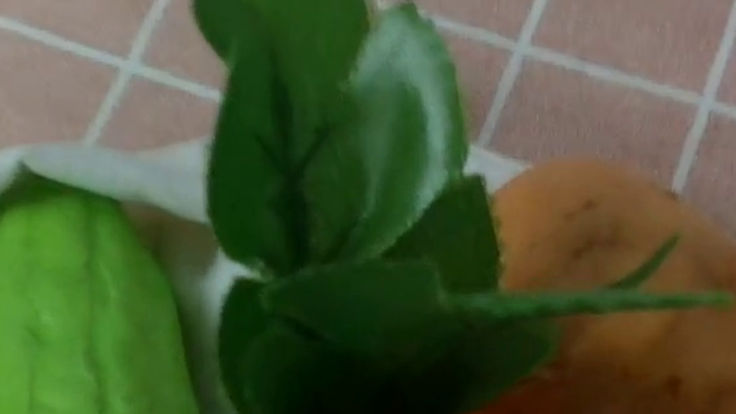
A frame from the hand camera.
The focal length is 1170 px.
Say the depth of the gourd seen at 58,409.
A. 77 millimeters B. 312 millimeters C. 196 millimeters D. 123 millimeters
C
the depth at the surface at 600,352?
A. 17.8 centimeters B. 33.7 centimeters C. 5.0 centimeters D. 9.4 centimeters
A
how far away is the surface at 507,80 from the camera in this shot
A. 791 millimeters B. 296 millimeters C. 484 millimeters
B
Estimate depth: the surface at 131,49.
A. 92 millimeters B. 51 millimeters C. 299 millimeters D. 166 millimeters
C
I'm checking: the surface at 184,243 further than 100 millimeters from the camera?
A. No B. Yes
B
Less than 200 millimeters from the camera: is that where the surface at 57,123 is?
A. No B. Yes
A
